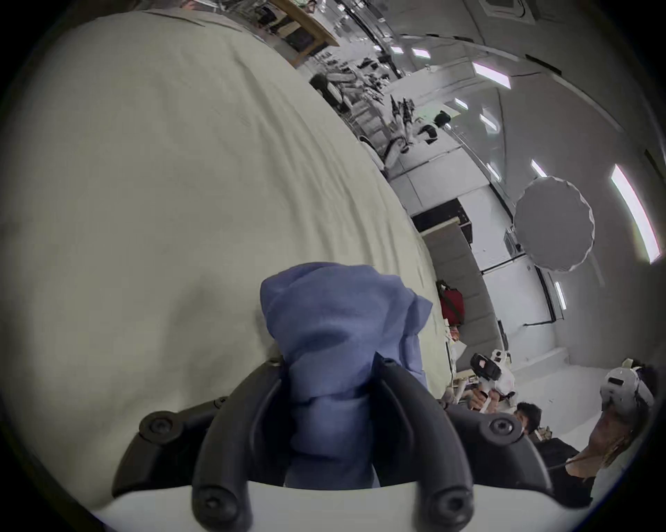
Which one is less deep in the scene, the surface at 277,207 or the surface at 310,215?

surface at 277,207

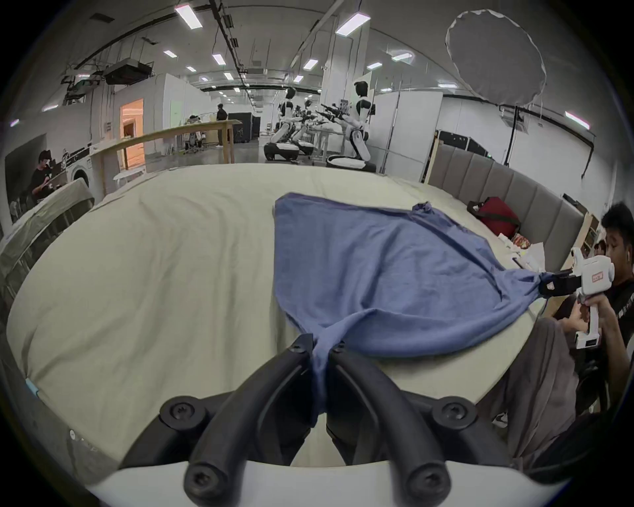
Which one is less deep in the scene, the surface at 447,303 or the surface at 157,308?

surface at 157,308

